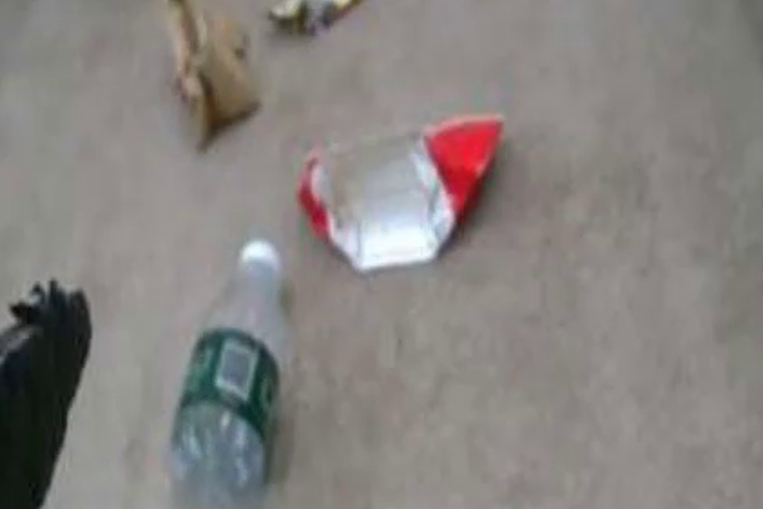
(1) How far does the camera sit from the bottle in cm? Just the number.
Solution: 53.7
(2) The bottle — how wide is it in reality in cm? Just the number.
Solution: 5.7
